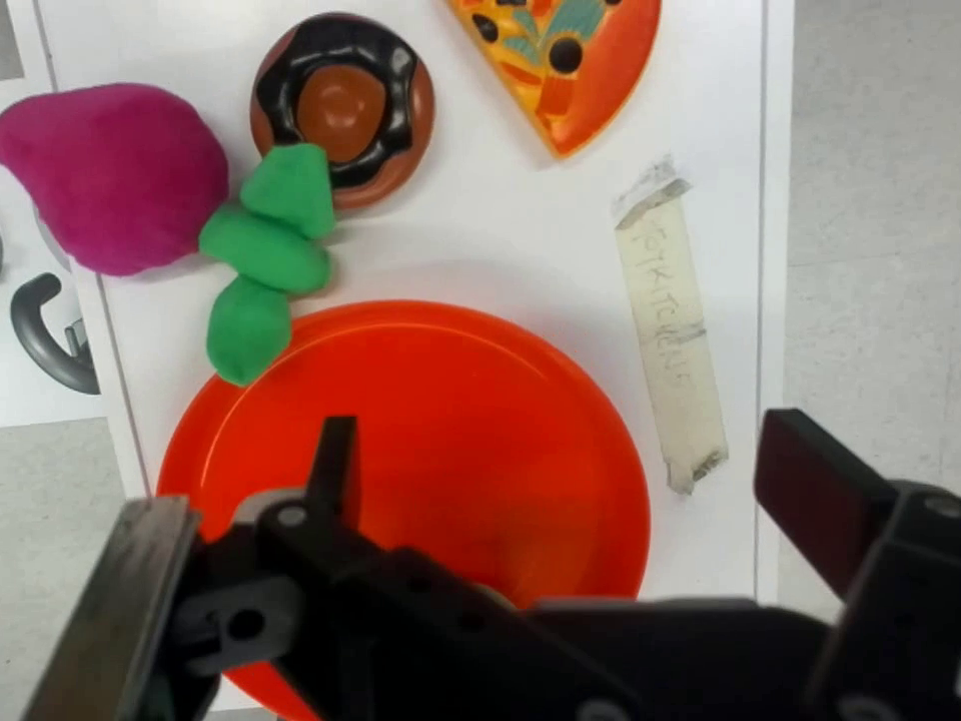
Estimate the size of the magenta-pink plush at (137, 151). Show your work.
Real size ≈ 5.8 cm
Opposite edges: (46, 222), (194, 109)
Size in the image = √((194 - 46)² + (222 - 109)²) = 186 px
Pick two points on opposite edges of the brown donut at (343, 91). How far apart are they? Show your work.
Real size ≈ 5.7 cm
Opposite edges: (270, 52), (421, 159)
Size in the image = √((421 - 270)² + (159 - 52)²) = 185 px
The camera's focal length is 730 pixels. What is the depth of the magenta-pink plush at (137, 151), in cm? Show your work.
Depth = focal length · real size / size in the image = 730 · 5.8 / 186 = 22.8 cm
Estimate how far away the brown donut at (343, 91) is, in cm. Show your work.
Depth = focal length · real size / size in the image = 730 · 5.7 / 185 = 22.5 cm
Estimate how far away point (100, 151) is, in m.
0.217
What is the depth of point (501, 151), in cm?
25.8
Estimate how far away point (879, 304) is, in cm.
111.9
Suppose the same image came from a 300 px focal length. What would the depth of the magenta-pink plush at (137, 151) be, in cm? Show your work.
Depth = focal length · real size / size in the image = 300 · 5.8 / 186 = 9.4 cm
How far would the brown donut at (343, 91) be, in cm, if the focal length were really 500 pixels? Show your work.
Depth = focal length · real size / size in the image = 500 · 5.7 / 185 = 15.4 cm
